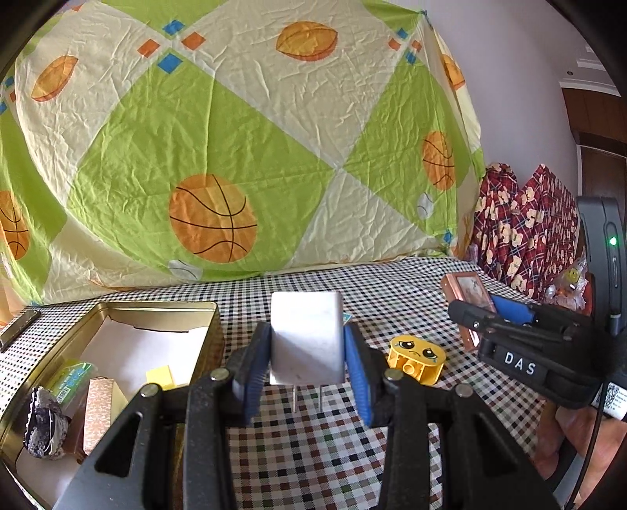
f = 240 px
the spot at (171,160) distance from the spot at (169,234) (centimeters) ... 12.7
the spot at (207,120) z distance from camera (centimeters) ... 32.2
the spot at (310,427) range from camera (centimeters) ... 16.8
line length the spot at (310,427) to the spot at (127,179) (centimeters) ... 43.8
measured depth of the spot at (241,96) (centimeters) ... 32.8
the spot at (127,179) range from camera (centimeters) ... 30.2
